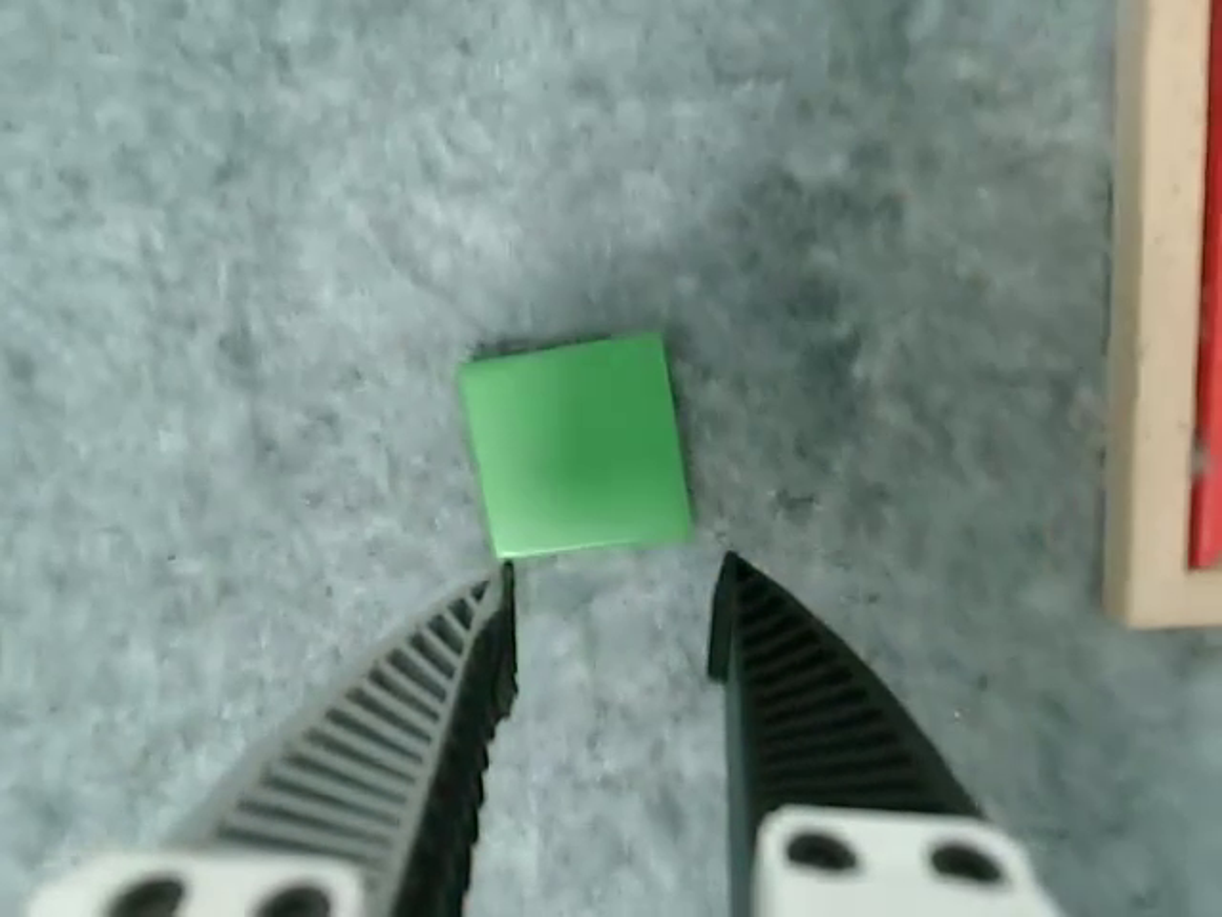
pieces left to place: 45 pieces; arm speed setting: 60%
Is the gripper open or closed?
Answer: It is open.
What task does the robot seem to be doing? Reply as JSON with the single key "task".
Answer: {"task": "moving in to pick up the green square piece"}
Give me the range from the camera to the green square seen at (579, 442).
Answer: 0.144 metres
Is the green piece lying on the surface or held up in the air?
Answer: Lying on the surface.
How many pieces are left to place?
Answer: There are 45 pieces left to place.
